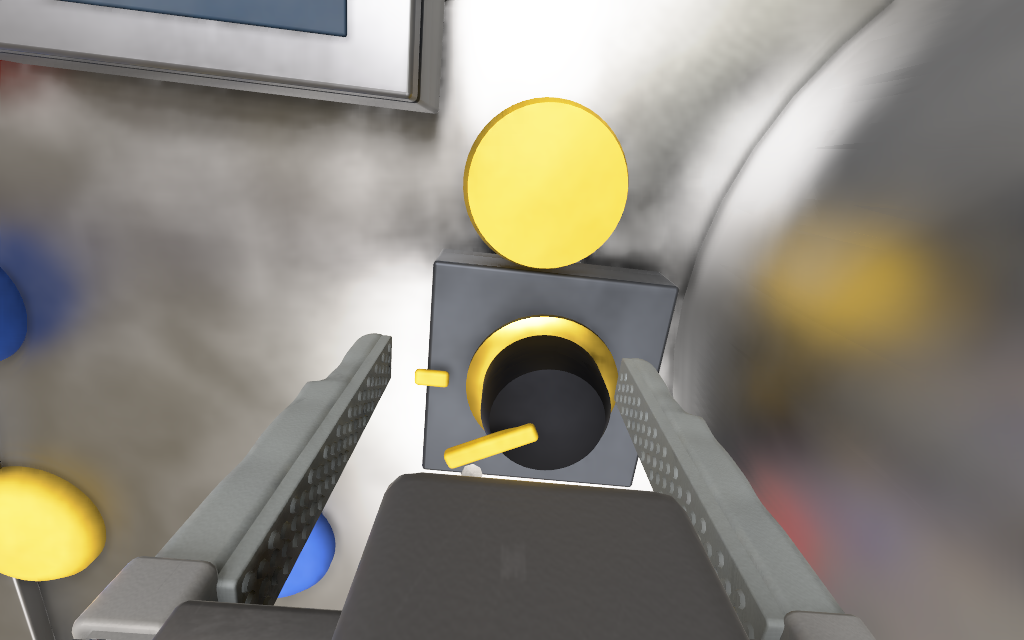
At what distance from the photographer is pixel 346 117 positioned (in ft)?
0.690

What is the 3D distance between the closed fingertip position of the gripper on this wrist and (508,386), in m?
0.022

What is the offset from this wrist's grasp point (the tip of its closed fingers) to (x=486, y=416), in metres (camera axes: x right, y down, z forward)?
(-0.008, 0.023, 0.027)

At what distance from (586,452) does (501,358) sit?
5.4 centimetres

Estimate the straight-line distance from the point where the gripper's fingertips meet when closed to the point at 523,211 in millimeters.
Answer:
64

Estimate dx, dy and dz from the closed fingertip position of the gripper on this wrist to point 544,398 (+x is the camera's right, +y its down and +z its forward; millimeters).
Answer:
(15, 14, 18)

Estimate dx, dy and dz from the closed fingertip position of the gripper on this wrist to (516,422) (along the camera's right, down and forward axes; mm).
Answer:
(4, 25, 22)

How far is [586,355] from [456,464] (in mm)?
72

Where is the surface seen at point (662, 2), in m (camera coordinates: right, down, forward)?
(0.063, -0.133, 0.196)

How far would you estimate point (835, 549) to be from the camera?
0.418ft

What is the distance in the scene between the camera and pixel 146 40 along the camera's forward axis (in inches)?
5.66

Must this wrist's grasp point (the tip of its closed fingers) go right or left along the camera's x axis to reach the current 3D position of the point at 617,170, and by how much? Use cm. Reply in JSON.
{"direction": "right", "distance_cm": 4.4}

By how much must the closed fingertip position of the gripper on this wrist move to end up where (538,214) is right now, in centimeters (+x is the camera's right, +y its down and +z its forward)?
(1.3, -5.9, 1.9)

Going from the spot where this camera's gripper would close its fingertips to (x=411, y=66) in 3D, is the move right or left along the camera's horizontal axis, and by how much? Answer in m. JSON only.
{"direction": "left", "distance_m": 0.030}

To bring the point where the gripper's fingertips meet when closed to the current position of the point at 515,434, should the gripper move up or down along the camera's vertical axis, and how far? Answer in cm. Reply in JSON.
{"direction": "down", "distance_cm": 2.9}

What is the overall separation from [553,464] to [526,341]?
5.4 centimetres

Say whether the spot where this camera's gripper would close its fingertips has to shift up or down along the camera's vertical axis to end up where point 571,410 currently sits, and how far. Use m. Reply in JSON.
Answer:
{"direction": "down", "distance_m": 0.019}

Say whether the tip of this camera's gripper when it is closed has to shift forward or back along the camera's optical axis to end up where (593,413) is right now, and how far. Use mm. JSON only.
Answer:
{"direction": "forward", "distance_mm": 23}

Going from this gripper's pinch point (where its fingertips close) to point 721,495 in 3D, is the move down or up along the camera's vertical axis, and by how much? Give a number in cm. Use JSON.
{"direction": "down", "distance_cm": 2.0}

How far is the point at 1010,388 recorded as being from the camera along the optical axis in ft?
0.293
